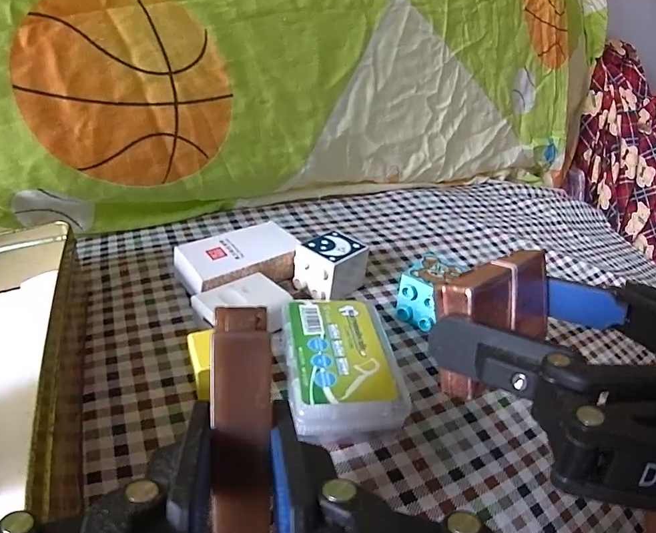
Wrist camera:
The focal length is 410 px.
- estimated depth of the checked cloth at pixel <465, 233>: 37 cm
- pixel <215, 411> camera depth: 10 cm
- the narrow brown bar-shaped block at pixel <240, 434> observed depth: 10 cm
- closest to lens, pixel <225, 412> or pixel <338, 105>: pixel <225, 412>
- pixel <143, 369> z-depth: 19 cm
